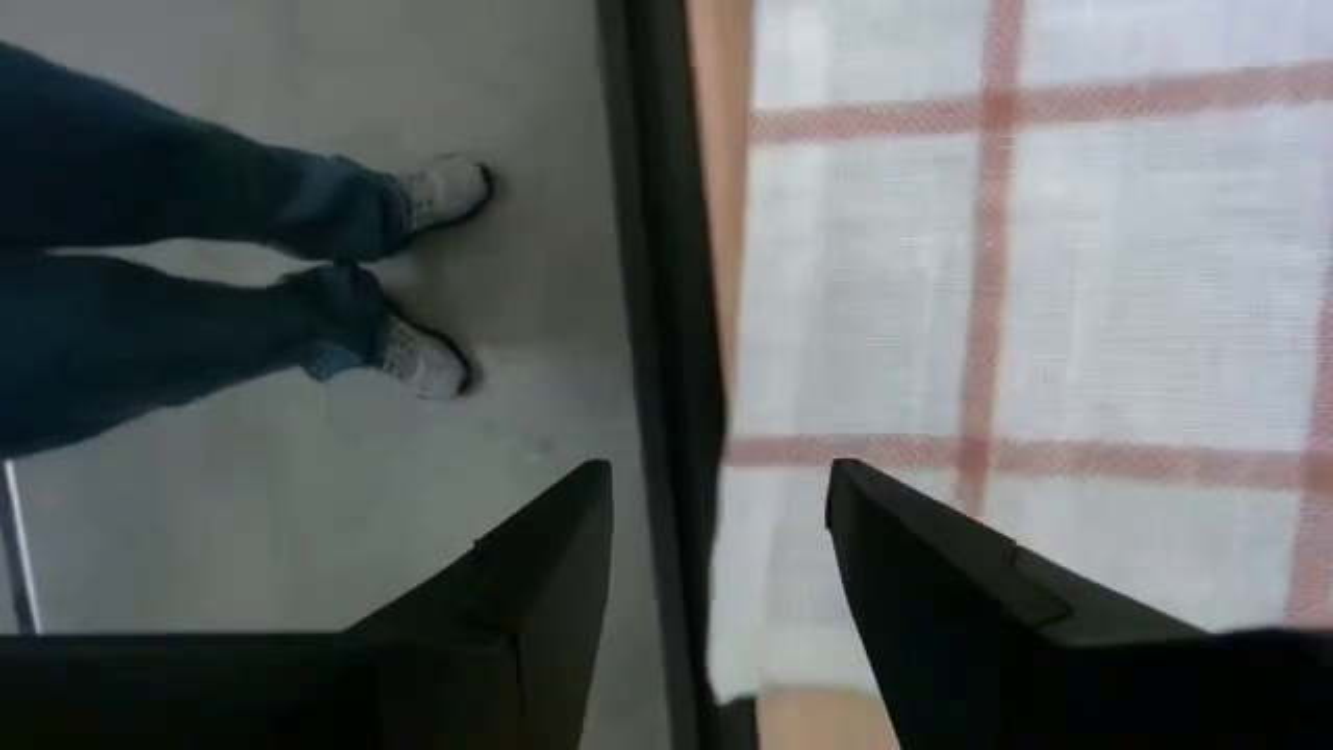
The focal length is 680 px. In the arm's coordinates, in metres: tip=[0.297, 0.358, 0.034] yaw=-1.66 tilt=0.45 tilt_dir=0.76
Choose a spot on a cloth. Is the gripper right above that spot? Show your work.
Cloth: at (1038, 303)
Where the gripper would land: (771, 454)
Offset right in the image ≈ 0.049 m
Offset up in the image ≈ 0.032 m
Image right, in the arm's axes = (cos(yaw), sin(yaw)) = (cos(-1.66), sin(-1.66)) = (-0.089, -0.996)
Image up, in the arm's axes = (-sin(yaw), cos(yaw)) = (0.996, -0.089)
Move = offset right × image right + offset up × image up = 0.049 × (-0.089, -0.996) + 0.032 × (0.996, -0.089) = (0.028, -0.052) m
New position = tip + move = (0.297, 0.358) + (0.028, -0.052) = (0.325, 0.306) m
Distance to move = √(0.028² + (-0.052)²) = 0.059 m
Lined up (within 0.02 m)? 0.059 ≥ 0.02, so no
